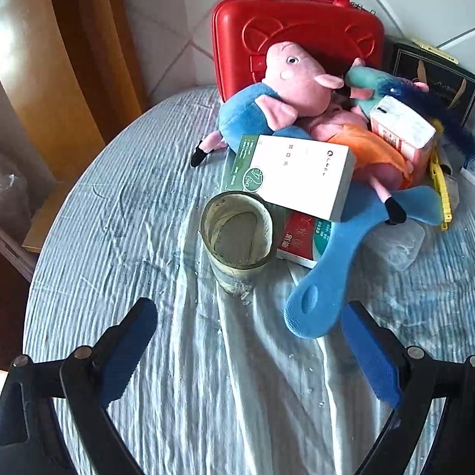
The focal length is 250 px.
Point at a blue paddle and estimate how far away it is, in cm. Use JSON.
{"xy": [327, 274], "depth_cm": 22.8}
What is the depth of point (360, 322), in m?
0.090
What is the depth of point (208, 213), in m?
0.259
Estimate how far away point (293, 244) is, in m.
0.255
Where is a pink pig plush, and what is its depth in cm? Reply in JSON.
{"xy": [287, 82], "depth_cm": 27.9}
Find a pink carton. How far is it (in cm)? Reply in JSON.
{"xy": [402, 130], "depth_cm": 23.9}
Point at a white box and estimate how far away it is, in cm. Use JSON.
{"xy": [300, 175], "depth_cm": 23.7}
